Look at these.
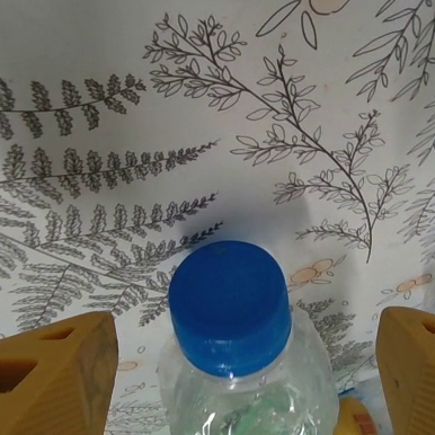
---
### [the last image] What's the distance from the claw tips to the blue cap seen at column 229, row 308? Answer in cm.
1.3

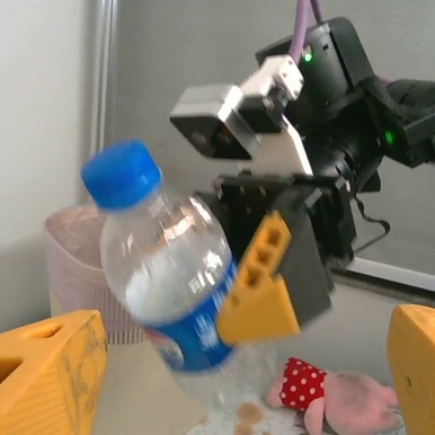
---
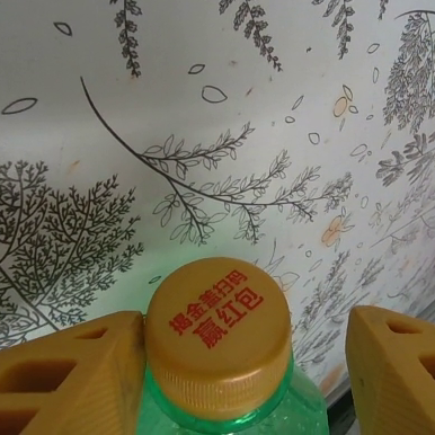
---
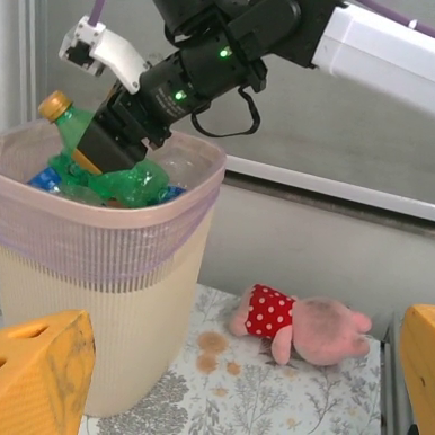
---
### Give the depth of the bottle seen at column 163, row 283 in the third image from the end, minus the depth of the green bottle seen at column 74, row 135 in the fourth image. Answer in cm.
-24.9

